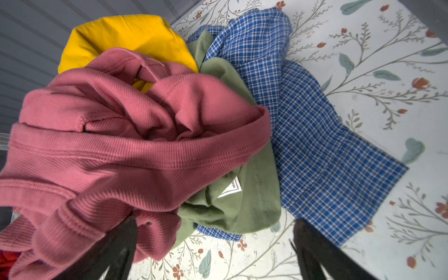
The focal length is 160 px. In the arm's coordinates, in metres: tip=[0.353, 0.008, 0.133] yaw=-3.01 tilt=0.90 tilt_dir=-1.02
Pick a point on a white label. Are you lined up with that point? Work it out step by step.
White label: pixel (231, 189)
Spot straight below the gripper: (249, 213)
Gap right in the image ≈ -0.022 m
Gap up in the image ≈ 0.022 m
Image right, in the arm's axes = (cos(yaw), sin(yaw)) = (cos(-3.01), sin(-3.01)) = (-0.991, -0.131)
Image up, in the arm's axes = (-sin(yaw), cos(yaw)) = (0.131, -0.991)
Move = gap right * image right + gap up * image up = -0.022 * (-0.991, -0.131) + 0.022 * (0.131, -0.991) = (0.025, -0.019) m
Goal = tip + move = (0.353, 0.008) + (0.025, -0.019) = (0.378, -0.011) m
Length of the move = sqrt(0.025^2 + (-0.019)^2) = 0.031 m
Lined up (within 0.02 m)? 0.031 >= 0.02, so no
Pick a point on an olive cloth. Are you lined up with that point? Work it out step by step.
Olive cloth: pixel (257, 174)
Spot straight below the gripper: (249, 213)
Gap right in the image ≈ 0.013 m
Gap up in the image ≈ 0.035 m
Image right, in the arm's axes = (cos(yaw), sin(yaw)) = (cos(-3.01), sin(-3.01)) = (-0.991, -0.131)
Image up, in the arm's axes = (-sin(yaw), cos(yaw)) = (0.131, -0.991)
Move = gap right * image right + gap up * image up = 0.013 * (-0.991, -0.131) + 0.035 * (0.131, -0.991) = (-0.008, -0.036) m
Goal = tip + move = (0.353, 0.008) + (-0.008, -0.036) = (0.345, -0.028) m
Length of the move = sqrt((-0.008)^2 + (-0.036)^2) = 0.037 m
Lined up (within 0.02 m)? 0.037 >= 0.02, so no
